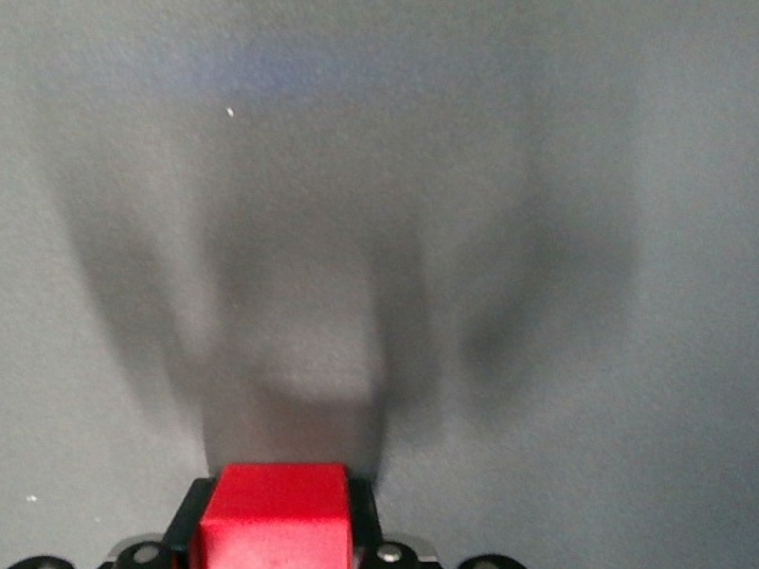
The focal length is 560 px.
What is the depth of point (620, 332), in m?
0.142
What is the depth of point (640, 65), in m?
0.121
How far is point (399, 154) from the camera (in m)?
0.130
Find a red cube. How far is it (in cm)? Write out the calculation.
Location: (275, 525)
Opposite edges: (202, 561), (350, 561)
Apparent span = 350 - 202 = 148 px
Actual span: about 3.5 cm
Depth = focal length * actual span / apparent span = 560 * 3.5 / 148 = 13.2 cm
